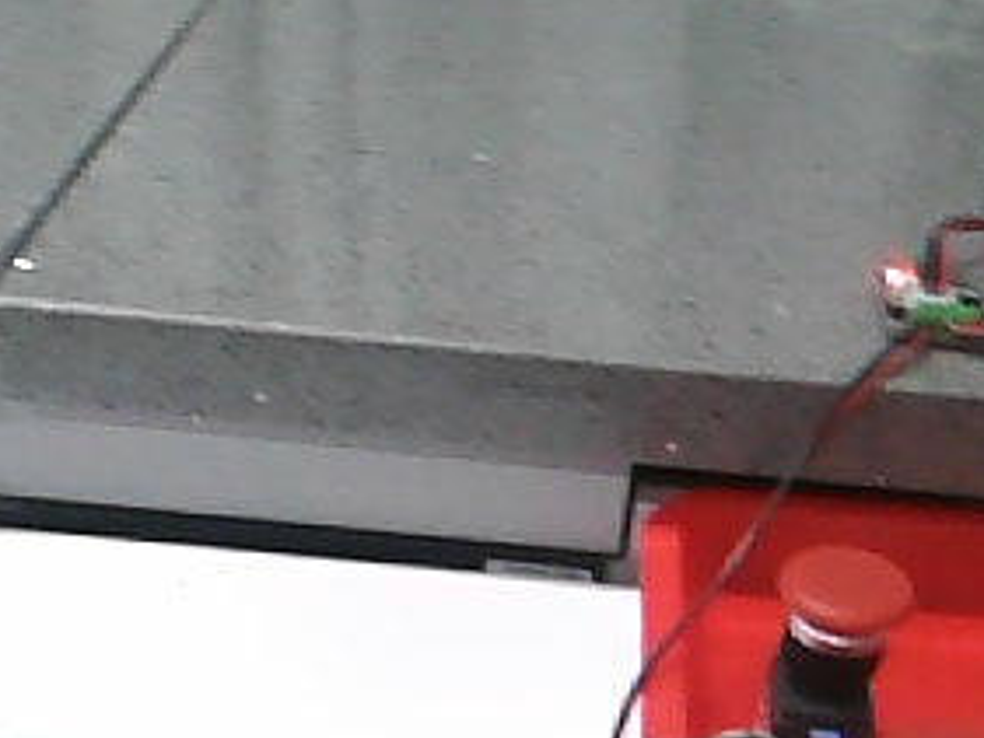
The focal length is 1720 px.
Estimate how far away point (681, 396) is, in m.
0.56
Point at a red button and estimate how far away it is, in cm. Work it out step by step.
Location: (849, 592)
Edges: (782, 592), (912, 592)
Apparent size = 912 - 782 = 130 px
Physical size ≈ 3.6 cm
Depth = focal length · physical size / apparent size = 1720 · 3.6 / 130 = 47.6 cm
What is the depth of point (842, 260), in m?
0.63
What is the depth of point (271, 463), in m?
0.60
